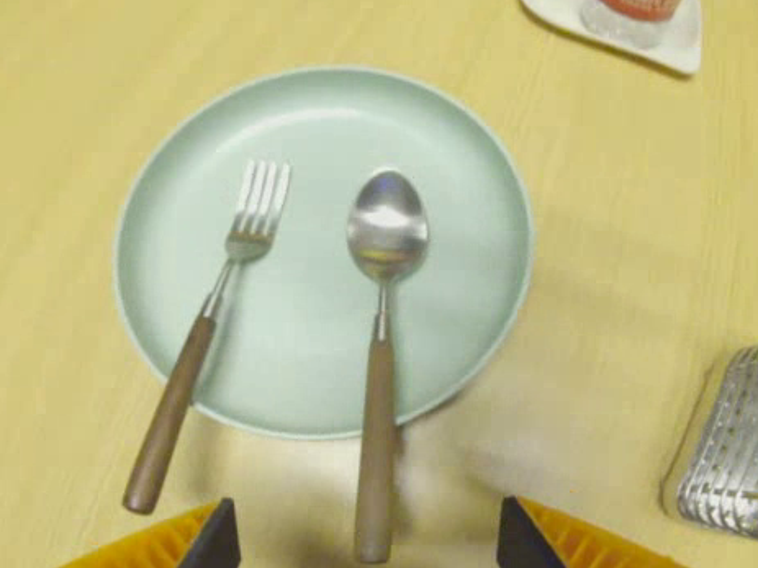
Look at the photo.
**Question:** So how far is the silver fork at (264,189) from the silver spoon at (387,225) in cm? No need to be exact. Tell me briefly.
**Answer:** Somewhere around 7 cm.

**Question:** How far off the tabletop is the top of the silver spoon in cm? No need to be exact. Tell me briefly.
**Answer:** Its top is 5 cm up.

